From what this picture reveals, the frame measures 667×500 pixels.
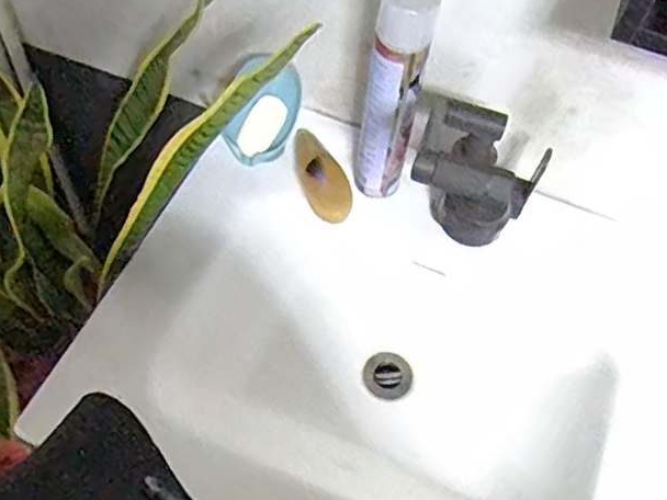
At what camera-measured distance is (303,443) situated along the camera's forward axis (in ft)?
2.370

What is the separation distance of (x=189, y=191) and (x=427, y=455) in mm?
407

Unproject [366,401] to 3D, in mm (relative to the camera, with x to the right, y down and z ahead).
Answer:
(39, 179, 785)

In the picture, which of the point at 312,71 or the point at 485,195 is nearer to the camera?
the point at 485,195

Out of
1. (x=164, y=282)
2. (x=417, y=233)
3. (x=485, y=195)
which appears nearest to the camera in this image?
(x=485, y=195)

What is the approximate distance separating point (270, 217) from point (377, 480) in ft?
1.032

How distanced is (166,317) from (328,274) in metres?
0.195

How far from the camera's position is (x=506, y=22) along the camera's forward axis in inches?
24.97

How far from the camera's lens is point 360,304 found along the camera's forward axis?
79.8cm

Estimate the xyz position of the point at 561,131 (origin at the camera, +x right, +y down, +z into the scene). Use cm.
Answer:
(23.8, -12.5, 70.0)

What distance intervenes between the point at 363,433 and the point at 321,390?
2.73 inches

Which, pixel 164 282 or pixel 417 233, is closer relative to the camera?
pixel 164 282

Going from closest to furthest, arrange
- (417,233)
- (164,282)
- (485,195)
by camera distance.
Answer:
(485,195) < (164,282) < (417,233)

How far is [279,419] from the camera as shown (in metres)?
0.730

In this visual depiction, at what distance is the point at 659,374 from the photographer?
68.0 cm

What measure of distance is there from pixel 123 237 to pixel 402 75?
31.4 centimetres

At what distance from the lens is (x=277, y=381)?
75.3 centimetres

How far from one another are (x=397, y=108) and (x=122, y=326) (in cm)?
35.2

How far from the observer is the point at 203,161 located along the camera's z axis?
0.757 meters

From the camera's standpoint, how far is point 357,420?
78.2 cm

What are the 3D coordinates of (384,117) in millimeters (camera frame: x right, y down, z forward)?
(51, -132, 666)

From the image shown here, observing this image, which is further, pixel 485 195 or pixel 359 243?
pixel 359 243

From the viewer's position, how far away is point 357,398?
78.8 cm
